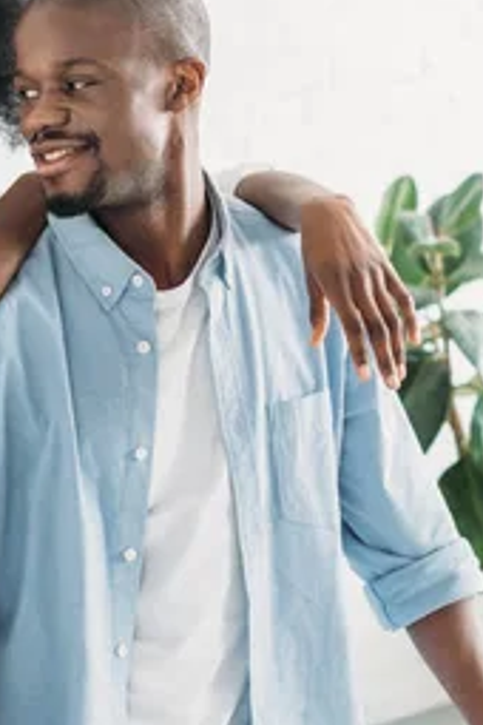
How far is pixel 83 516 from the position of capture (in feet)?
5.38

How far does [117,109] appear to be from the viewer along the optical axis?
1655 millimetres

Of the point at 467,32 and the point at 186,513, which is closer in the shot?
the point at 186,513

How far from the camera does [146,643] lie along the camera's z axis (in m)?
1.67

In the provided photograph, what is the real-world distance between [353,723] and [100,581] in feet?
0.96

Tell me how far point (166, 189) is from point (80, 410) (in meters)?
0.20

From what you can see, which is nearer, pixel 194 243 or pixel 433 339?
pixel 194 243

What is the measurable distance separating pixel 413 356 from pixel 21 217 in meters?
1.96

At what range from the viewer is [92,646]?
1.63 metres

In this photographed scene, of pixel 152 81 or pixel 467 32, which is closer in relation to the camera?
pixel 152 81

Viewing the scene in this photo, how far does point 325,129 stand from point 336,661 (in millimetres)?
2384

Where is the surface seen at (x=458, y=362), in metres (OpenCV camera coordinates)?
(0.43, 0.00, 4.44)

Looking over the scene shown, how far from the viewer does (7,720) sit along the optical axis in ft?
5.49

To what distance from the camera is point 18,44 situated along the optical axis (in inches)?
65.6

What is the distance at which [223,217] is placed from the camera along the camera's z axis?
181 cm

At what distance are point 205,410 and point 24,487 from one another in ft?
0.53

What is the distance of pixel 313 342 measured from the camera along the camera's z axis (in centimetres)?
177

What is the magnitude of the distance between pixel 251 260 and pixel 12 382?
25 centimetres

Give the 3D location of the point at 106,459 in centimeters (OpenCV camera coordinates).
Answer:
(-10, 7, 167)

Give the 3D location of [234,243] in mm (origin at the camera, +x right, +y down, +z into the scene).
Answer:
(-6, -96, 1814)

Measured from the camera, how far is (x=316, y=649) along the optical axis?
5.83ft
